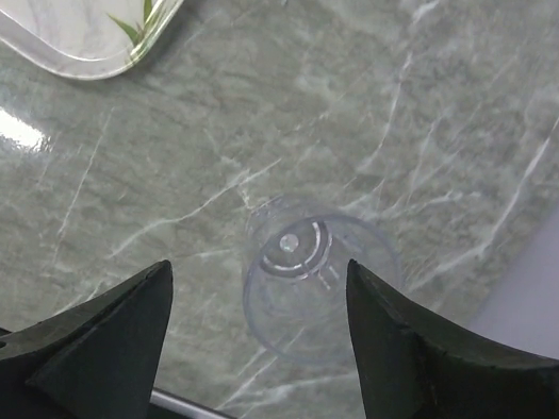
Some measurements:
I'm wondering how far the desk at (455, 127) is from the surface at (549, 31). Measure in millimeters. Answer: 92 millimeters
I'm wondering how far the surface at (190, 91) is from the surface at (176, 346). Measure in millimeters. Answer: 179 millimeters
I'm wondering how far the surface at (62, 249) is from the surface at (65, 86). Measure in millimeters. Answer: 102 millimeters
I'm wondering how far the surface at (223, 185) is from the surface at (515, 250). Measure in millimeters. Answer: 241 millimeters
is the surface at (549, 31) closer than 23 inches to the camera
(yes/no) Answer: yes
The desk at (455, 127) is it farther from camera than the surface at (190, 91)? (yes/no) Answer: yes
